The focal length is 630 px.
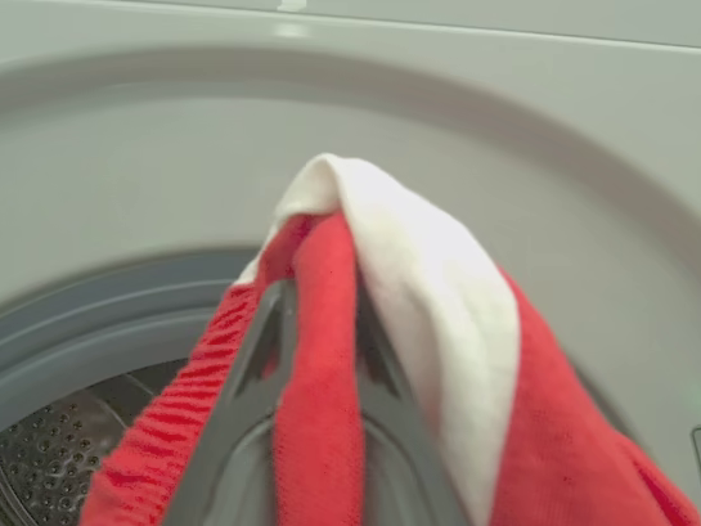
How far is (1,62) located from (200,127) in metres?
0.052

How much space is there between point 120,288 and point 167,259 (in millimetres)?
15

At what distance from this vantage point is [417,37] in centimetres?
17.2

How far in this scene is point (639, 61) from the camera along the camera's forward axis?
0.185 m

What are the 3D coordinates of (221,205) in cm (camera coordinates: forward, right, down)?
(17.1, -3.5, -1.6)

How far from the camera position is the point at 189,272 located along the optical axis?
173 millimetres

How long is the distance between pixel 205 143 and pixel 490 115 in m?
0.081

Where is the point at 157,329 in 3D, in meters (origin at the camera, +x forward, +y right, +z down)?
(0.173, -0.052, 0.018)

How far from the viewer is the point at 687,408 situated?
8.52 inches

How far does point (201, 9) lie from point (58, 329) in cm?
9.3

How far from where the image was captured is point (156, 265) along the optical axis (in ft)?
0.560

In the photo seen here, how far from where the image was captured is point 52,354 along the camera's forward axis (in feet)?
0.552

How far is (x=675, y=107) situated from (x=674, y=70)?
0.45 inches

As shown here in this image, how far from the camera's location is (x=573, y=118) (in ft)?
0.601

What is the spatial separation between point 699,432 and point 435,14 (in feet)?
0.532

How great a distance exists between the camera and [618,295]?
0.201 metres

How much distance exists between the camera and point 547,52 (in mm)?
180

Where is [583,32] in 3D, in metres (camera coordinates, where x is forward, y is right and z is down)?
(0.181, 0.068, -0.067)
